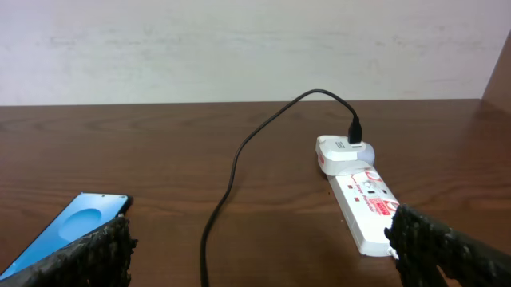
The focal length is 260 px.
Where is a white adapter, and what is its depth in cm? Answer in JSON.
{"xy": [366, 199], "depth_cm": 30.1}
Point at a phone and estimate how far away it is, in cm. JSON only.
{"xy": [93, 208], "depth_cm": 31.7}
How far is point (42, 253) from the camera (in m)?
0.265
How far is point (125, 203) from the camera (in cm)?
32.5
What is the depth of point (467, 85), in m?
0.604
